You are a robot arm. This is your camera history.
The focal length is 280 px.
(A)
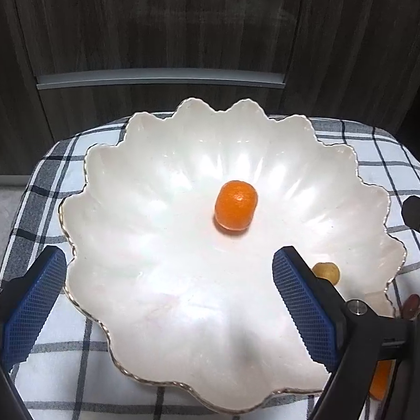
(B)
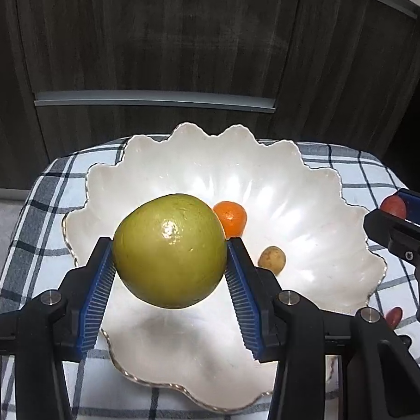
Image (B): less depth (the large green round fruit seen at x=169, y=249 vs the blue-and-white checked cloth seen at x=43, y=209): The large green round fruit.
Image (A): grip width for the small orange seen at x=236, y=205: 1.4 inches.
